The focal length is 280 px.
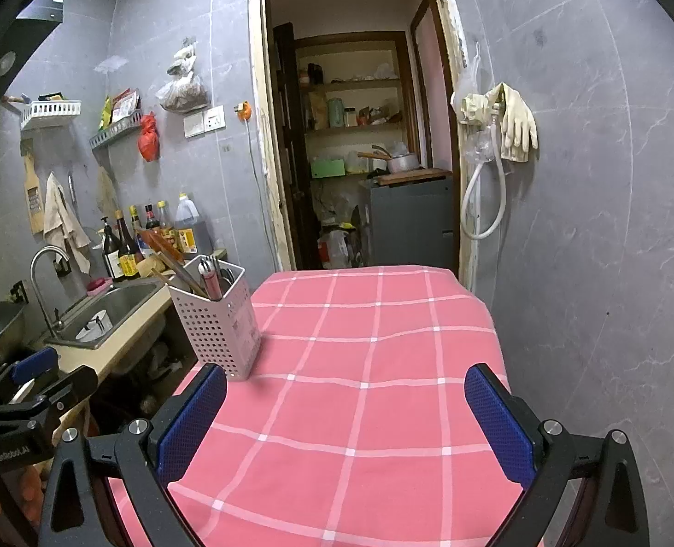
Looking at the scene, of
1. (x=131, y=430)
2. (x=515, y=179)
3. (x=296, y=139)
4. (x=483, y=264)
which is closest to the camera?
(x=131, y=430)

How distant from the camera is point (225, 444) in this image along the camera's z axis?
0.265 meters

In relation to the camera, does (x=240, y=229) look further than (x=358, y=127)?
No

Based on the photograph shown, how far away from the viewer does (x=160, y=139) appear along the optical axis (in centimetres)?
87.5

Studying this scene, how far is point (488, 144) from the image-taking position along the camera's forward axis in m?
0.723

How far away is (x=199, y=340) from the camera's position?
14.19 inches

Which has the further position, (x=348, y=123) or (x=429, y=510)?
(x=348, y=123)

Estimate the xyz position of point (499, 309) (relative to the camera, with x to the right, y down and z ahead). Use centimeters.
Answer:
(65.6, 14.1, 100.8)

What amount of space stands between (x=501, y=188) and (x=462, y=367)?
0.713 meters

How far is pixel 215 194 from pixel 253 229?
0.203 metres

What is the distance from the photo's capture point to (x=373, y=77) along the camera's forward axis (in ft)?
5.925

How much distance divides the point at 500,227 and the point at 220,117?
1111 mm

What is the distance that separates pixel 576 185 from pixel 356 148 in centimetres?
186.5

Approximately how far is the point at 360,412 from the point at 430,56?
6.473ft

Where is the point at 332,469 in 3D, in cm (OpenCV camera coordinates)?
(-0.5, 19.7, 23.7)

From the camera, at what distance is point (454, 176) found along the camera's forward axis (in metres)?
1.019

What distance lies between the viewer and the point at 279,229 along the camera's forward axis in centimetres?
102.6

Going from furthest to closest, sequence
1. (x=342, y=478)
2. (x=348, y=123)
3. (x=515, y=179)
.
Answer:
(x=348, y=123) → (x=515, y=179) → (x=342, y=478)

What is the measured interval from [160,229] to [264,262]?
0.469 meters

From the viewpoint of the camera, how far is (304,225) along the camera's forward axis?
1796 mm

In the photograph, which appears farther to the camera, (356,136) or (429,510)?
(356,136)

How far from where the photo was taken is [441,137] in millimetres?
1567

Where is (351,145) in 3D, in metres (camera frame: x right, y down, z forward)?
(0.110, -1.029, 2.109)
